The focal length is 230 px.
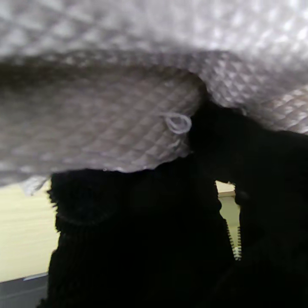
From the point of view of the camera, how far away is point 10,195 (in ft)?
0.465

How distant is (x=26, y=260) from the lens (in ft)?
1.054

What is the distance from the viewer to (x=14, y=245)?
24.4 centimetres

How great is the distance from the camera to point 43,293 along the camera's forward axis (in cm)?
50.7

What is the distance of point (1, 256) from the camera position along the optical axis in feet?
0.909

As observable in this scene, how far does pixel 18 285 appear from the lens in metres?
0.508
